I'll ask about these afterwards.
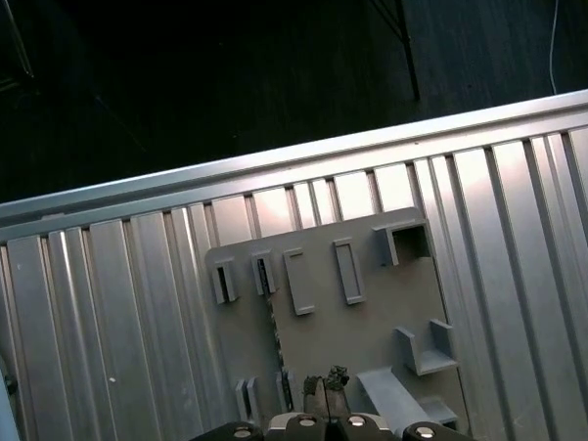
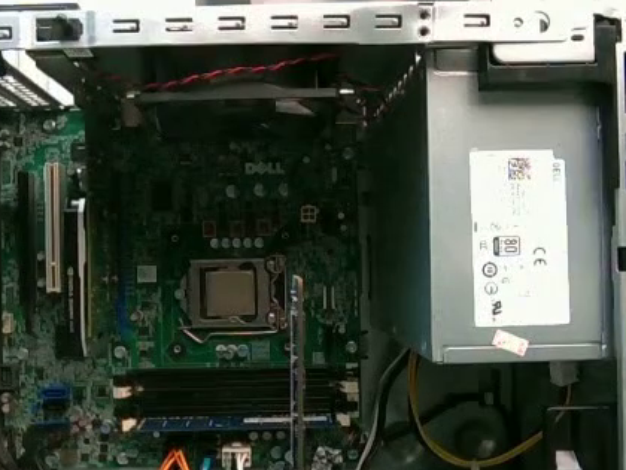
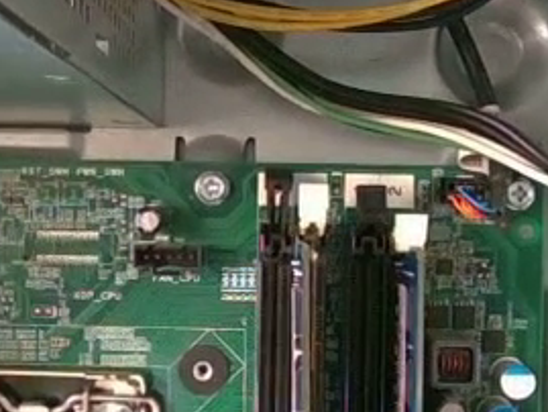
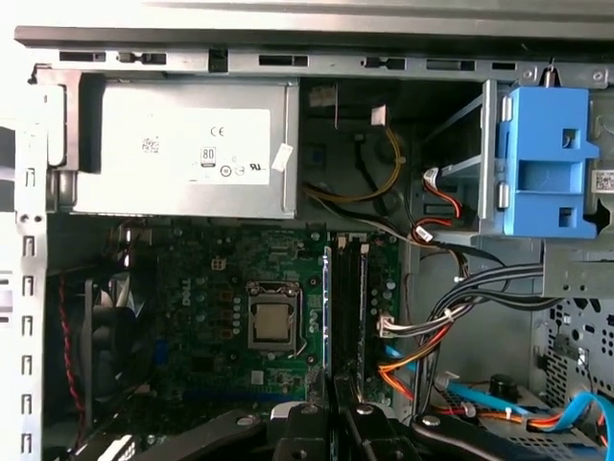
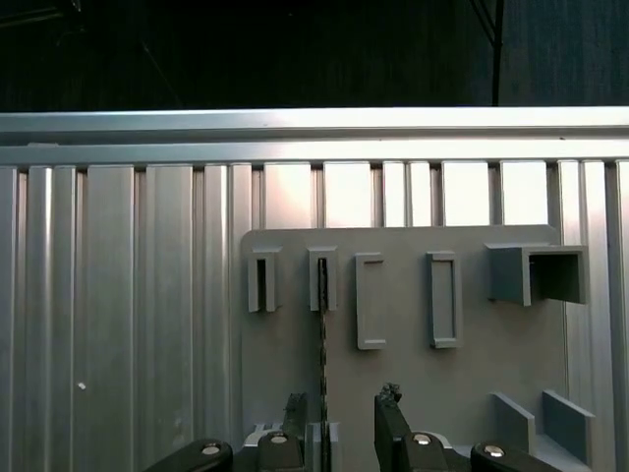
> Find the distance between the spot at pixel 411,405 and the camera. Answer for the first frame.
26.4 cm
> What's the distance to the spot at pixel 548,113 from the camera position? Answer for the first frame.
38.3 cm
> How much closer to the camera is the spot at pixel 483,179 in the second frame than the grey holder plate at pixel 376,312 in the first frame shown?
8.9 cm
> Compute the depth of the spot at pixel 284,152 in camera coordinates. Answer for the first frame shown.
37.6 cm
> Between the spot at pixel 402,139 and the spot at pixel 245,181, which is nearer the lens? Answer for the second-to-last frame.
the spot at pixel 245,181
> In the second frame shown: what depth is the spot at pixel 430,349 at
26.7 cm
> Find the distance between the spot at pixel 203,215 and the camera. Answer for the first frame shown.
37.1 cm
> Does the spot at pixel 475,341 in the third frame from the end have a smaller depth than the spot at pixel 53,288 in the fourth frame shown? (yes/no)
yes
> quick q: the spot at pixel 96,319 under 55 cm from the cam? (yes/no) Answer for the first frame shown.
yes
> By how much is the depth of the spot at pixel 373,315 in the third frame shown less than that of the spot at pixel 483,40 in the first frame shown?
110.7 cm
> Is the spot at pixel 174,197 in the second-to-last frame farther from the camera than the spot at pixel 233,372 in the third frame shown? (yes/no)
yes
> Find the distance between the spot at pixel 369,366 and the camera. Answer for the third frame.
17.7 cm
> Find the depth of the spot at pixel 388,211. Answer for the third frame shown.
18.1 cm
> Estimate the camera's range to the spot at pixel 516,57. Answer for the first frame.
128.1 cm
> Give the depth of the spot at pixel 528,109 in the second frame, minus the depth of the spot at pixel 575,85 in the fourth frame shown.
6.7 cm
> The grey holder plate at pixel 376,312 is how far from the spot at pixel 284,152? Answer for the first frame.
17.5 cm
